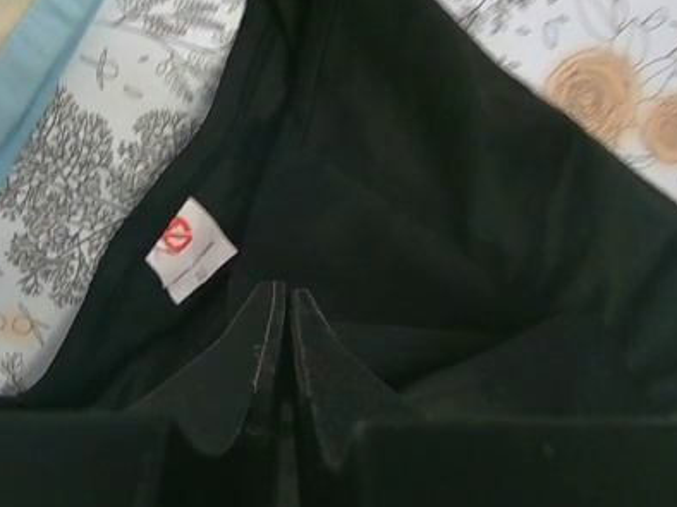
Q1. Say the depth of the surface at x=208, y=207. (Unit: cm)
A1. 24.0 cm, roughly.

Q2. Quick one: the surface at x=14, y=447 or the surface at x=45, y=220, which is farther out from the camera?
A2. It's the surface at x=45, y=220.

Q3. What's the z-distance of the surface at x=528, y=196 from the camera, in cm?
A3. Somewhere near 26.7 cm.

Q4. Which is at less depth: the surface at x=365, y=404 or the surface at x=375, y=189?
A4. The surface at x=365, y=404.

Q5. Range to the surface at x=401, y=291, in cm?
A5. It's about 26.3 cm away.

